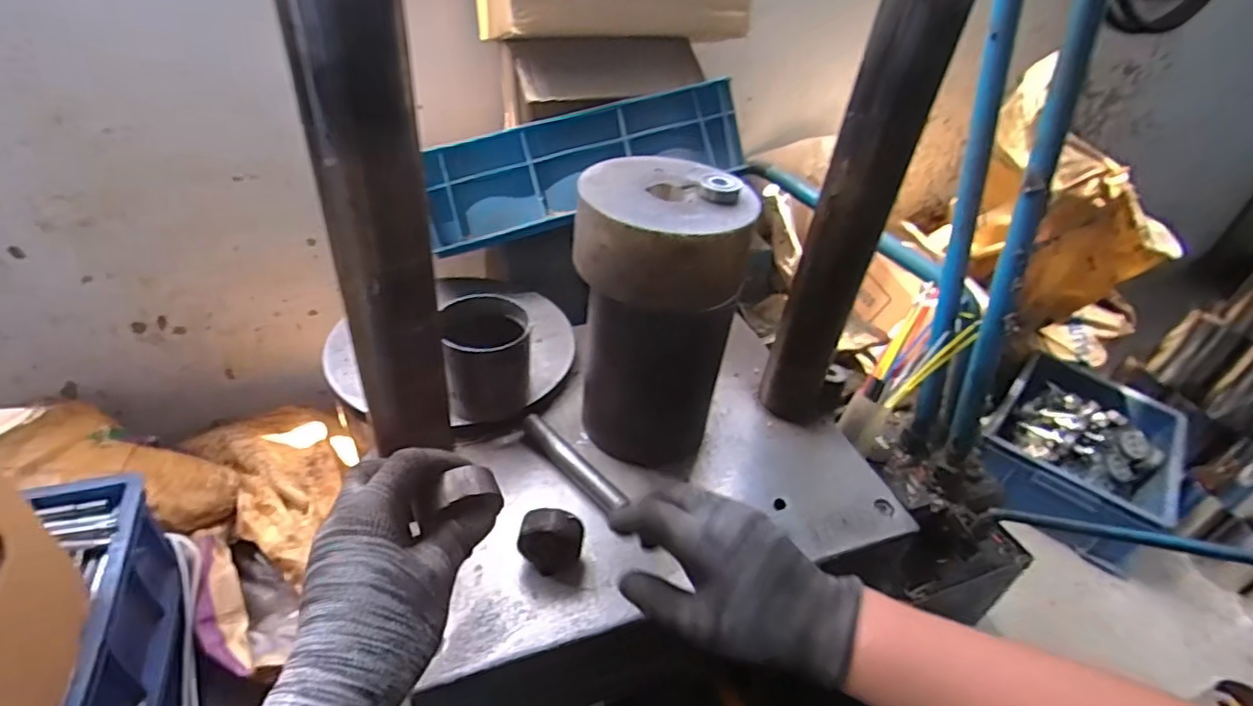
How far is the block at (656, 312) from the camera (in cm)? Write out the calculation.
Endpoints: (687, 159), (618, 461)
True size ≈ 28.9 cm
Size in the image = √((687 − 618)² + (461 − 159)²) = 310 px
Focal length ≈ 610 px
Distance from the camera = focal length × true size ÷ size in the image = 610 × 28.9 ÷ 310 = 56.9 cm
